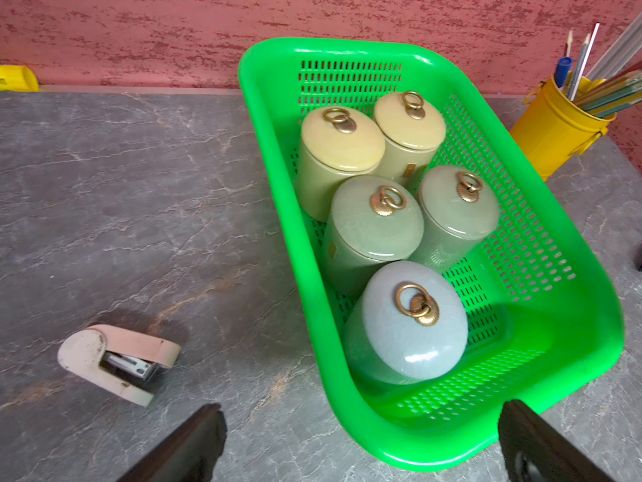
Distance from the fingertips to the pale stapler near (119, 362): 209mm.
Laterally, the green basket near (420, 450) lies away from the gripper tips by 33mm right.
In the camera picture, the jaws need to travel toward the green basket near (420, 450) by going down.
The distance between the camera and the green basket near (420, 450) comes out to 160mm.
